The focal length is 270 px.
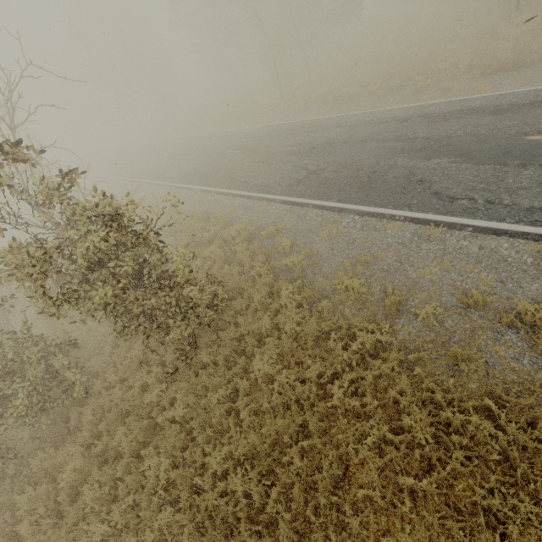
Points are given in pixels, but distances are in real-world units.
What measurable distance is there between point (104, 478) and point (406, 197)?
10483 mm

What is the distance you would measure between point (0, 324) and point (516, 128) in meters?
18.5

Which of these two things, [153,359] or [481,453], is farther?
[153,359]

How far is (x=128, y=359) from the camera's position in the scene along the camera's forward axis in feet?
26.2

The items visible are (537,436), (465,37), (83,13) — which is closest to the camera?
(537,436)

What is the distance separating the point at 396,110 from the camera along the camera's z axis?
1242cm

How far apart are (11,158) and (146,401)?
5542mm

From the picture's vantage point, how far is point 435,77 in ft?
43.1

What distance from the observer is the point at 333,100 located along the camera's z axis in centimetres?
1745

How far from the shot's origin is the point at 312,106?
1831 centimetres

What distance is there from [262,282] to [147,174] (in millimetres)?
19288

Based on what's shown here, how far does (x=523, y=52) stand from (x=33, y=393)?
19.7m

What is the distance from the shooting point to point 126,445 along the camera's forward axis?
6.11 meters

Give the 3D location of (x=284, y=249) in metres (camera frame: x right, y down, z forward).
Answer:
(0.45, -0.69, 8.71)

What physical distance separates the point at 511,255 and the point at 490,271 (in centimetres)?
60

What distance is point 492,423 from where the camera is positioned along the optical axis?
4332mm

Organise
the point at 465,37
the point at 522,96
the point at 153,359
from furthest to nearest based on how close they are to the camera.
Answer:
the point at 465,37 > the point at 522,96 > the point at 153,359

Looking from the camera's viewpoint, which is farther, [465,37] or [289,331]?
[465,37]

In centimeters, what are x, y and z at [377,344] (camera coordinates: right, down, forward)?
(224, 154, 570)

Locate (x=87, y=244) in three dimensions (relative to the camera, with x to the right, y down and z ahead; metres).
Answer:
(-2.53, -0.37, 3.74)

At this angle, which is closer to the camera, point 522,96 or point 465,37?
point 522,96

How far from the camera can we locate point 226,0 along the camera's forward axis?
1118 inches
